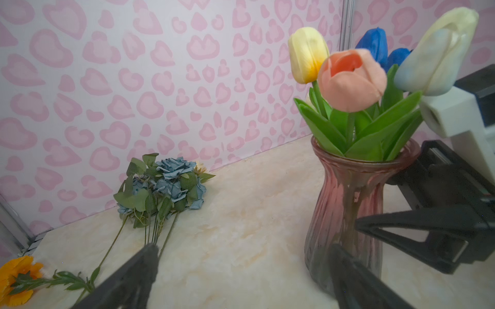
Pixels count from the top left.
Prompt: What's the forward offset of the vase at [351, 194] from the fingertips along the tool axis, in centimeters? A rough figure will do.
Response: 9 cm

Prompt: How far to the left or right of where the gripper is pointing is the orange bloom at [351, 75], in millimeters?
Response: Right 68 mm

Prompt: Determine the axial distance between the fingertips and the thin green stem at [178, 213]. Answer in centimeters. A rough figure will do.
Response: 27 cm

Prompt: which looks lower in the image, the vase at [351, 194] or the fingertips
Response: The fingertips

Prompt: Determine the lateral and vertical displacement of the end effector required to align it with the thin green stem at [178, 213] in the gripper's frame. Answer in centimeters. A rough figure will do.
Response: Left 16 cm, down 24 cm

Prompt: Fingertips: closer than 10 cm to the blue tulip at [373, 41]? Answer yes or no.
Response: No

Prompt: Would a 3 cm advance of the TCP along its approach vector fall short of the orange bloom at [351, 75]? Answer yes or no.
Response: Yes

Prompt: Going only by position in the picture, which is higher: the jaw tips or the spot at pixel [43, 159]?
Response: The spot at pixel [43, 159]

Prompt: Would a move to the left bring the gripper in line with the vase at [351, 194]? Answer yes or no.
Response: No

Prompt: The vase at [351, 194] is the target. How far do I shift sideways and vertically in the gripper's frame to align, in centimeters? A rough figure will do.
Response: Right 12 cm, down 4 cm

